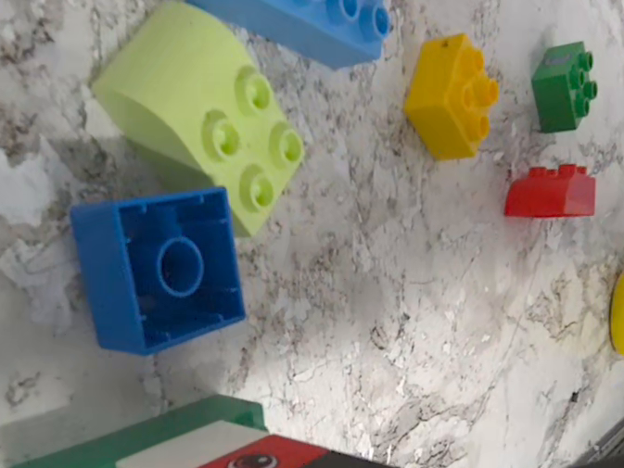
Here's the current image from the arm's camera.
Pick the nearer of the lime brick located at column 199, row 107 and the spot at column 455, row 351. The lime brick located at column 199, row 107 is in front.
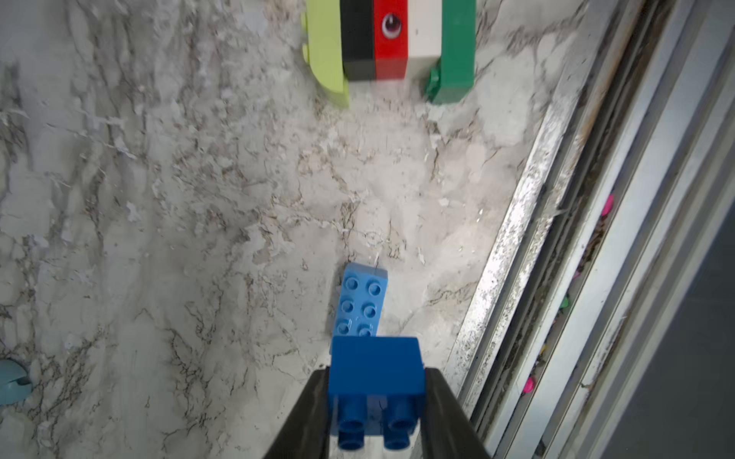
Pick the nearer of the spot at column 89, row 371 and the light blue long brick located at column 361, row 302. The light blue long brick located at column 361, row 302 is in front.
